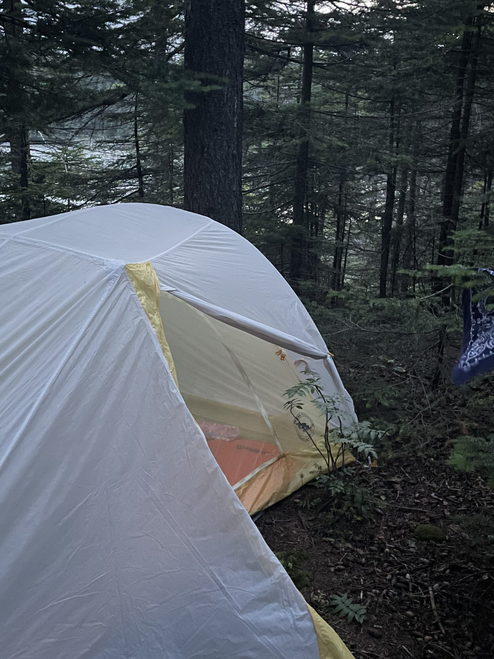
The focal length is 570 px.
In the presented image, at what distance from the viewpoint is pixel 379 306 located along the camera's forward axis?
5.55 metres

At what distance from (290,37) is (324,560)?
798cm

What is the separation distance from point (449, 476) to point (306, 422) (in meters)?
1.12

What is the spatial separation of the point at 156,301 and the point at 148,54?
3.74 metres

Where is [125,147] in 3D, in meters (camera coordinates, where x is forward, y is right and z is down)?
(9.85, -2.12, -3.17)

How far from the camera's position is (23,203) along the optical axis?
746 cm

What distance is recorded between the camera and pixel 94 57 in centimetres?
532

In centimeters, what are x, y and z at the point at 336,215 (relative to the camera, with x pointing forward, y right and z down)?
(1211, 187, -239)

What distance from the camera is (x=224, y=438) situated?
177 inches

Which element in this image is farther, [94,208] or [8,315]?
[94,208]

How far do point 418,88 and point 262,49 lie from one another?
256cm

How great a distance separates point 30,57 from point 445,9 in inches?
225

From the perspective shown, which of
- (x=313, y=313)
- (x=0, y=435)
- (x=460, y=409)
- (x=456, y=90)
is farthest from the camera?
(x=456, y=90)

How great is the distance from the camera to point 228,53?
18.7 ft

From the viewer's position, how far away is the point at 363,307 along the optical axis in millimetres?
5653

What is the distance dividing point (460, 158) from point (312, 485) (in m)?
6.64

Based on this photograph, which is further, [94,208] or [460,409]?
[460,409]

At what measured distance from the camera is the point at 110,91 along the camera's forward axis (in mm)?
6896

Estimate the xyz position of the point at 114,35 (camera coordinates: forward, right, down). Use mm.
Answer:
(5351, -1264, -2796)

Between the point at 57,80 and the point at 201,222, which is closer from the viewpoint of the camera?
the point at 201,222

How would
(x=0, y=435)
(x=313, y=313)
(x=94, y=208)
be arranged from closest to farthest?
(x=0, y=435), (x=94, y=208), (x=313, y=313)

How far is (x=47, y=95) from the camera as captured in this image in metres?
5.55

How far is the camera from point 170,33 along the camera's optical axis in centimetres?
592
